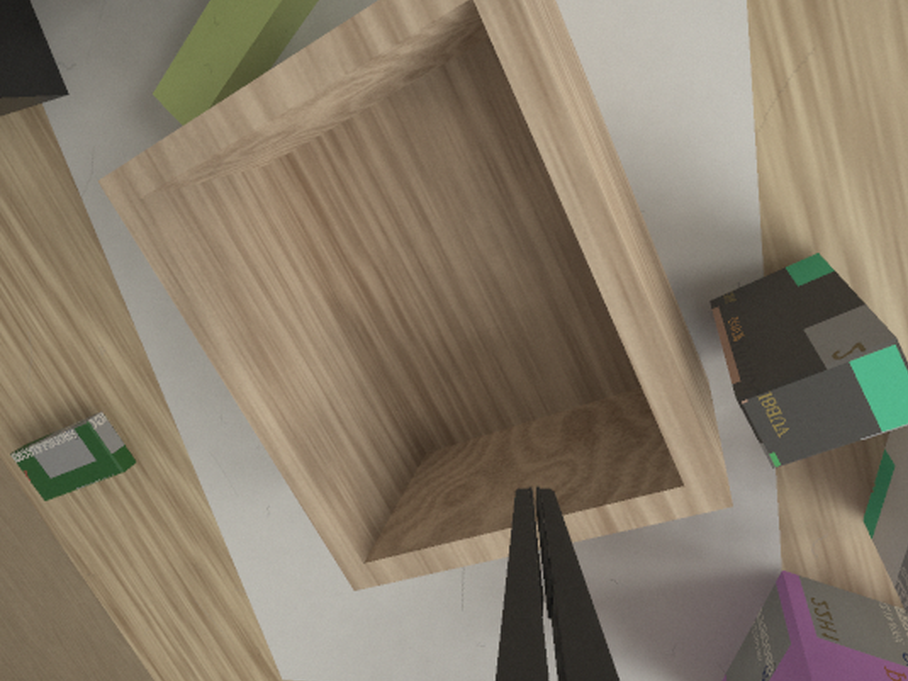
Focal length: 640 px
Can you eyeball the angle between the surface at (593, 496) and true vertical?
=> 0 deg.
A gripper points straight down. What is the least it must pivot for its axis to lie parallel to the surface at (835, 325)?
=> 0 deg.
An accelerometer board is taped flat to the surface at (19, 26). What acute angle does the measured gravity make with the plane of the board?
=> 0 deg.
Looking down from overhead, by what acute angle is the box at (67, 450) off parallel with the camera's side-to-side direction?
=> 27 deg.
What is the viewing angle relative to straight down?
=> 28 deg.
